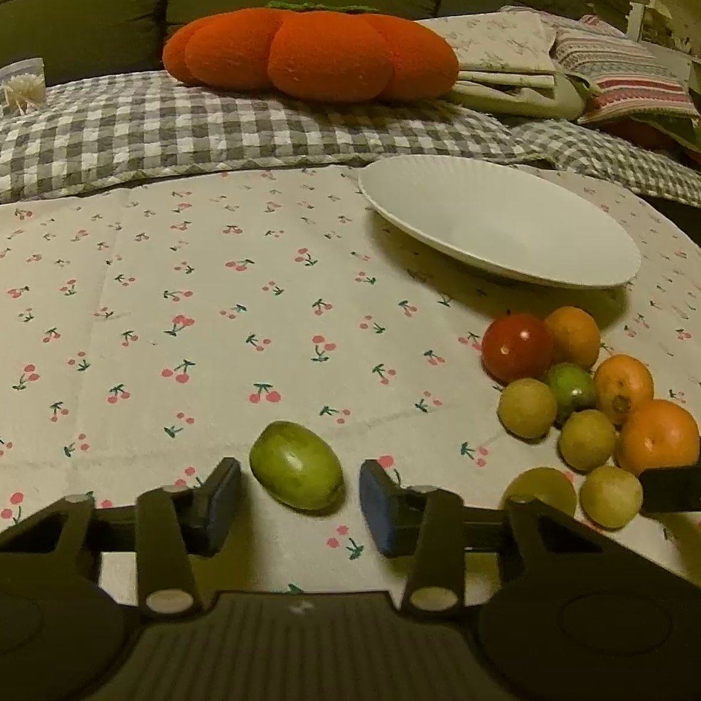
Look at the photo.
Scrolling through this picture from its lower end, which of the oval green fruit seen at (x=295, y=465) or the red tomato seen at (x=516, y=346) do you come across first?
(A) the red tomato
(B) the oval green fruit
B
Which would need the larger protective sleeve, the oval green fruit seen at (x=295, y=465) or the orange pumpkin cushion seen at (x=314, y=55)?
(A) the orange pumpkin cushion
(B) the oval green fruit
A
If you were moving the white plate seen at (x=502, y=220) instead, would you move it left or right, as the camera sees it, to put it dead centre?
(A) left
(B) right
A
